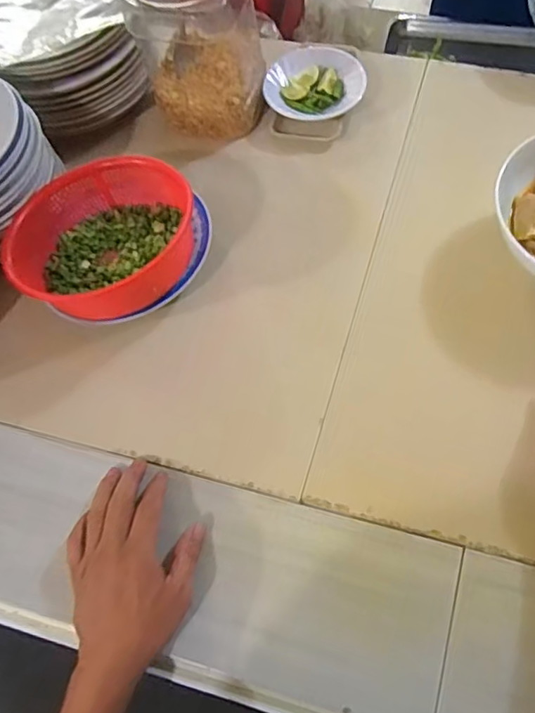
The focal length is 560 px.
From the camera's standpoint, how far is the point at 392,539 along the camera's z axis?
479 millimetres

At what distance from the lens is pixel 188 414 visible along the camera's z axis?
56.3cm

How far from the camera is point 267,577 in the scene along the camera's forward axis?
485 mm

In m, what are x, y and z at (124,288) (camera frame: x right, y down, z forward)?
(-0.130, -0.063, 0.543)

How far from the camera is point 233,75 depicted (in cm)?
67.5

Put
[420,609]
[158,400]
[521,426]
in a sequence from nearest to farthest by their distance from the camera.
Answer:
[420,609], [521,426], [158,400]

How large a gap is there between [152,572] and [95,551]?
0.06 m

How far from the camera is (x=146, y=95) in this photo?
747mm

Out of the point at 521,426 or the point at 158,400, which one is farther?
the point at 158,400

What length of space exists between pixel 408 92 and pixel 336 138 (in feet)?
0.38

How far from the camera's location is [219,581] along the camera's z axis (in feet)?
1.61

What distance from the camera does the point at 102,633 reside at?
44.5 cm

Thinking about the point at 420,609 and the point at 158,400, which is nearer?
the point at 420,609

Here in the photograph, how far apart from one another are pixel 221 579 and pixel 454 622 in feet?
0.66

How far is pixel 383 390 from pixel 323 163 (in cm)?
29.9

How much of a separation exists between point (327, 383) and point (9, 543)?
0.34 meters

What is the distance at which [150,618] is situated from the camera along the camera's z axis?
448 mm

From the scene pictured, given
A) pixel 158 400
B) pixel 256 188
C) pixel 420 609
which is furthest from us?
pixel 256 188

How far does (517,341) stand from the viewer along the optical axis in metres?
0.54

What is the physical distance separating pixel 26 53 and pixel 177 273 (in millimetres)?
309

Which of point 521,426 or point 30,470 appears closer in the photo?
point 521,426

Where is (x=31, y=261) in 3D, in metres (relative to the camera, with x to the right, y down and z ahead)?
(-0.242, -0.099, 0.622)

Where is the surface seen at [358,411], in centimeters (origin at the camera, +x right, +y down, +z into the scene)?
(9.1, 5.5, 53.9)
